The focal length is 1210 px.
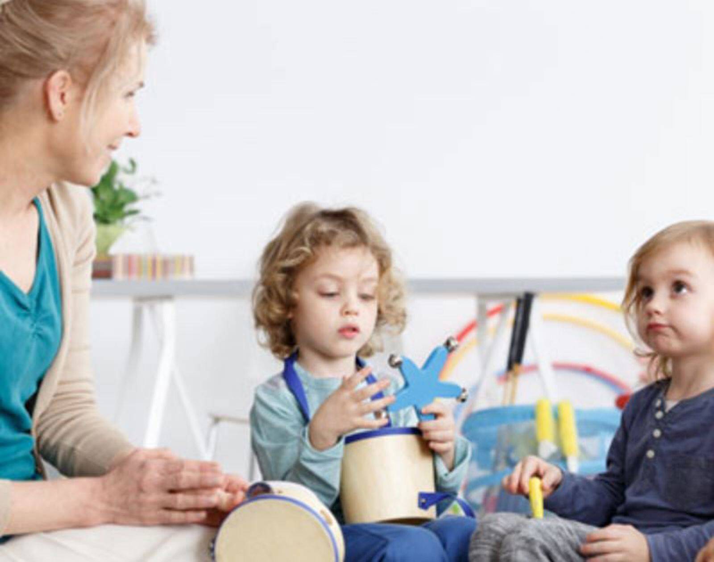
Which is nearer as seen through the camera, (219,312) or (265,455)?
(265,455)

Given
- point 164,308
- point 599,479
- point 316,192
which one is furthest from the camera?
point 316,192

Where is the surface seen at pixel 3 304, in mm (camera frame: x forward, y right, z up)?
(1542, -452, -30)

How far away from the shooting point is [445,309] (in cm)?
471

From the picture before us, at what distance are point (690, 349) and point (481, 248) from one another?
301 cm

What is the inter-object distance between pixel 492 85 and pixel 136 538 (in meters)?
3.48

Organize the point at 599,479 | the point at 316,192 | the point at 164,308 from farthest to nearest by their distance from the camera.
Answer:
the point at 316,192
the point at 164,308
the point at 599,479

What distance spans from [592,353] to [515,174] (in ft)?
2.50

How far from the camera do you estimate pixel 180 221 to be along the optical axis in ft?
15.4

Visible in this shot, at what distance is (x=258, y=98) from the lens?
4.71m

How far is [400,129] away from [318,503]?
11.0ft

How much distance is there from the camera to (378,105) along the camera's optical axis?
469 cm

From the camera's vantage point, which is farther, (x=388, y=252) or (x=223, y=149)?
(x=223, y=149)

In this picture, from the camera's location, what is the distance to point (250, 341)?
15.4 feet

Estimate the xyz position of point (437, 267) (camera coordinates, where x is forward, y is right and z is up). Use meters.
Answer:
(4.65, 0.31, 0.05)

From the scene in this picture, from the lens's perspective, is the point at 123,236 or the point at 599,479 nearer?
the point at 599,479

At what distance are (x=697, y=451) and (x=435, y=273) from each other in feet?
10.1

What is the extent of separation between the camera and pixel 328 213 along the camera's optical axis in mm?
2055

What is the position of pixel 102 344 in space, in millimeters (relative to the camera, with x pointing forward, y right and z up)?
(4703, -990, -249)

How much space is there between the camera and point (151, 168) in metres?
4.70

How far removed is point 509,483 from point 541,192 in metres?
3.07

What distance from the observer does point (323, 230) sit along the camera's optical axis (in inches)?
78.0

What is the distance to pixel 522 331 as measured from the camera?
3.35 metres
